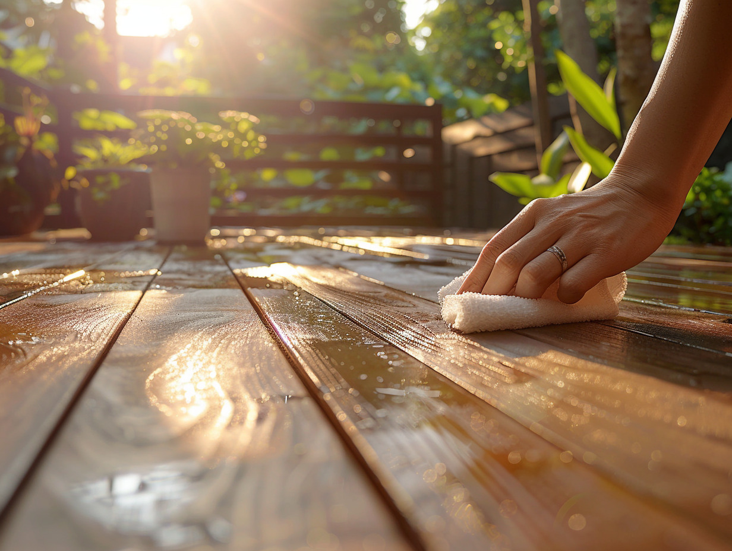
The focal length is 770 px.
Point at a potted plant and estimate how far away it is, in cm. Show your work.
Location: (190, 165)
Edge pixels: (160, 240), (221, 111)
Apparent size = √((221 - 160)² + (240 - 111)²) = 143 px
Physical size ≈ 40.3 cm
Depth = focal length × physical size / apparent size = 770 × 40.3 / 143 = 217.0 cm
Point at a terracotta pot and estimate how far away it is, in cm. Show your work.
Location: (180, 204)
Edge pixels: (179, 168), (183, 242)
Apparent size = √((183 - 179)² + (242 - 168)²) = 74 px
Physical size ≈ 21.2 cm
Depth = focal length × physical size / apparent size = 770 × 21.2 / 74 = 220.6 cm
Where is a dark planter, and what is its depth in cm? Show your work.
Location: (116, 206)
Edge pixels: (86, 228), (148, 181)
Apparent size = √((148 - 86)² + (228 - 181)²) = 78 px
Physical size ≈ 23.6 cm
Depth = focal length × physical size / apparent size = 770 × 23.6 / 78 = 233.0 cm
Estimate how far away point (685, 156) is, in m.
1.095
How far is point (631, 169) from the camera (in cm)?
111.5
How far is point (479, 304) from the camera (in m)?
1.066
